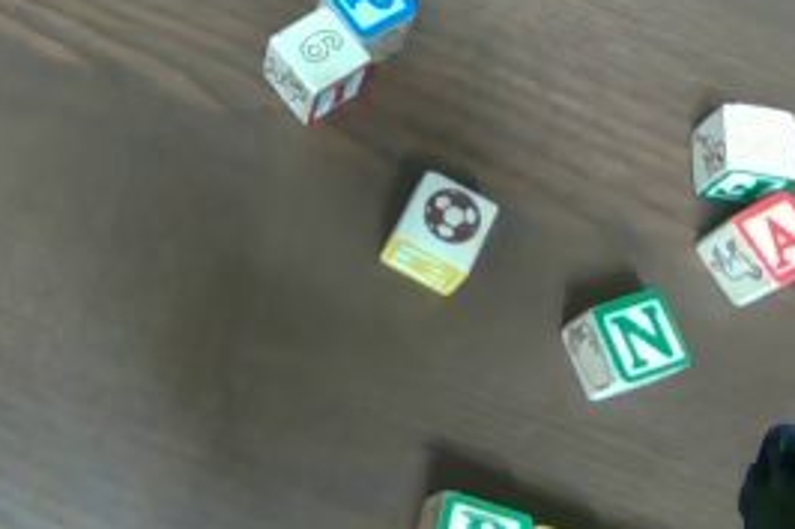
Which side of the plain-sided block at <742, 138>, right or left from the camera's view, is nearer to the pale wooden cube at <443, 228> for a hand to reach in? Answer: left
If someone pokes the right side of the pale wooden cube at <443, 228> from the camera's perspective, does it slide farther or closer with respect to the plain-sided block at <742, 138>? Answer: farther
